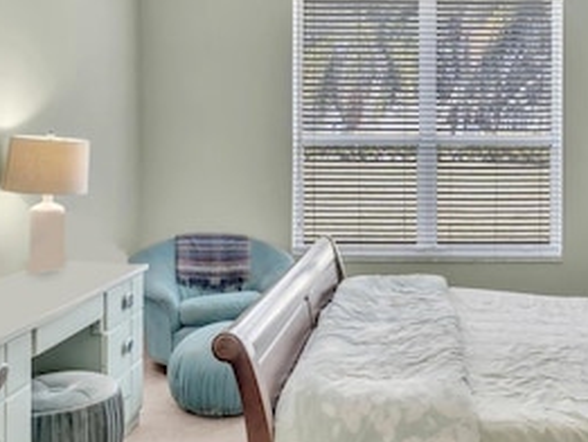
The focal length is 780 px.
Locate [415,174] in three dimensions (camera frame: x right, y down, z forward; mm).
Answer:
(782, -297, 4928)

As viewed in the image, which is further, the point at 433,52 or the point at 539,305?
the point at 433,52

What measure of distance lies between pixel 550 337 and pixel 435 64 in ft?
8.03

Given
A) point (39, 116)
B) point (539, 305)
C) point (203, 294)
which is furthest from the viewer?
point (203, 294)

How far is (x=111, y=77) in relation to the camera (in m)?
4.66

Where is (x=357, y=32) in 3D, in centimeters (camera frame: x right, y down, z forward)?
(40, -119, 486)

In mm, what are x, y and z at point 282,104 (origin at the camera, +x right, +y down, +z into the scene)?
(-55, -738, 4987)

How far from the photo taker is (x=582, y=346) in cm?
266

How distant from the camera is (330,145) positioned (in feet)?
16.3

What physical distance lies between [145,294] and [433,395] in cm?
252

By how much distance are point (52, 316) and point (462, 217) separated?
2.78 meters

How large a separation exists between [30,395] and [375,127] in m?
2.76

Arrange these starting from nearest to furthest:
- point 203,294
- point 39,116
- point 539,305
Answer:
1. point 539,305
2. point 39,116
3. point 203,294

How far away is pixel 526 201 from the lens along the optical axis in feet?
15.8

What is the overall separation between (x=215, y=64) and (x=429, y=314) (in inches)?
106

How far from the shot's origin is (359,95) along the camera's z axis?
4.91m

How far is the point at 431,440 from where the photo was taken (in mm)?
2005

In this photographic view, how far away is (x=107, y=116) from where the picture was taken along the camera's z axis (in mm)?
4624

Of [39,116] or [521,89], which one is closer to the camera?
[39,116]

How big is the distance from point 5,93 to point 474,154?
2674 millimetres

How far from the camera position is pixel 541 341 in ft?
8.99

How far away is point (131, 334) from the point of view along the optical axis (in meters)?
3.67
